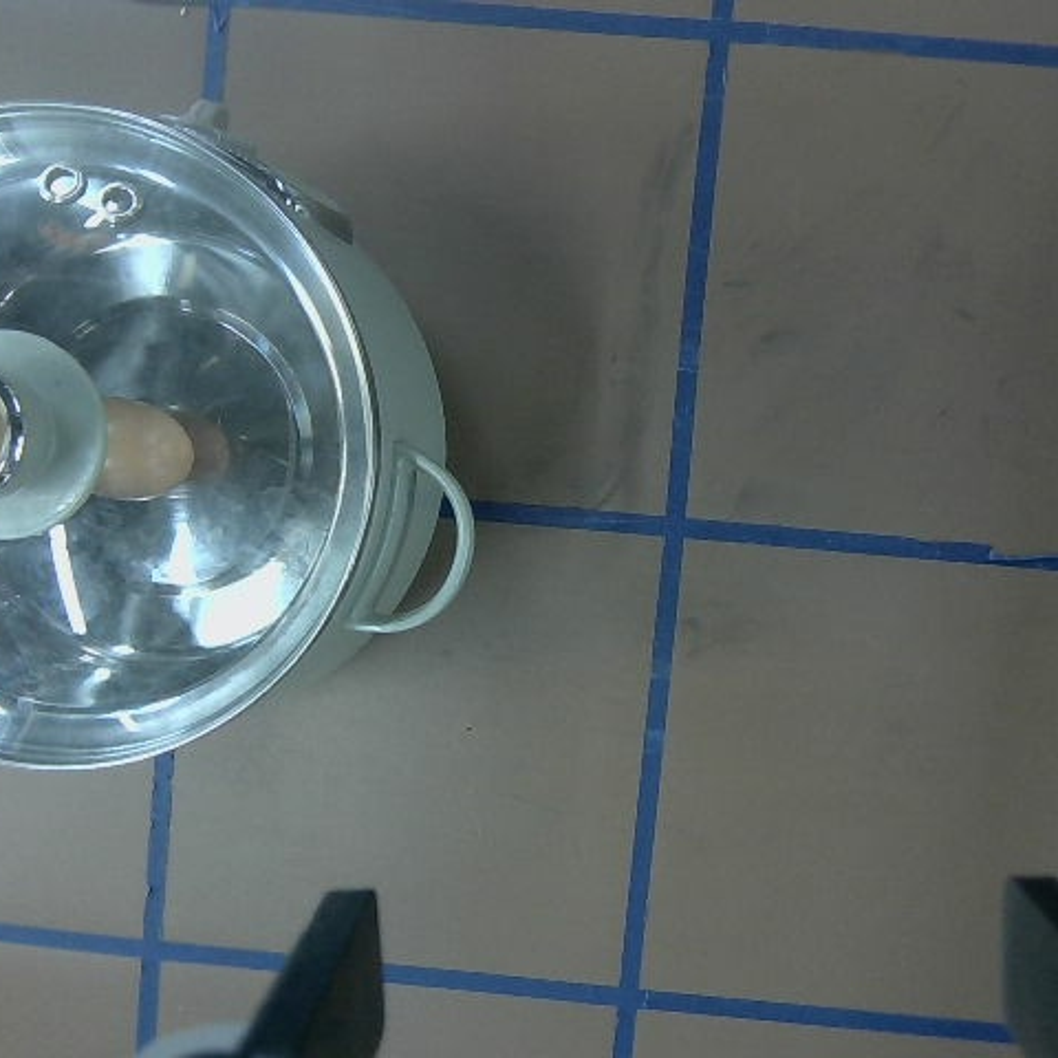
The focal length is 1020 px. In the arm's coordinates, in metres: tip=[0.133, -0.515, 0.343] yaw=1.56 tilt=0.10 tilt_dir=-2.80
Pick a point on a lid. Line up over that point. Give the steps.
Lid: at (139, 450)
Going straight down, the gripper lands at: (658, 646)
Offset right in the image ≈ -0.206 m
Offset up in the image ≈ 0.092 m
Image right, in the arm's axes = (cos(yaw), sin(yaw)) = (cos(1.56), sin(1.56)) = (0.011, 1.000)
Image up, in the arm's axes = (-sin(yaw), cos(yaw)) = (-1.000, 0.011)
Move = offset right * image right + offset up * image up = -0.206 * (0.011, 1.000) + 0.092 * (-1.000, 0.011) = (-0.094, -0.205) m
New position = tip + move = (0.133, -0.515) + (-0.094, -0.205) = (0.039, -0.720) m
Distance to move = sqrt((-0.094)^2 + (-0.205)^2) = 0.226 m
Lined up already (within 0.02 m)? 0.226 >= 0.02, so no
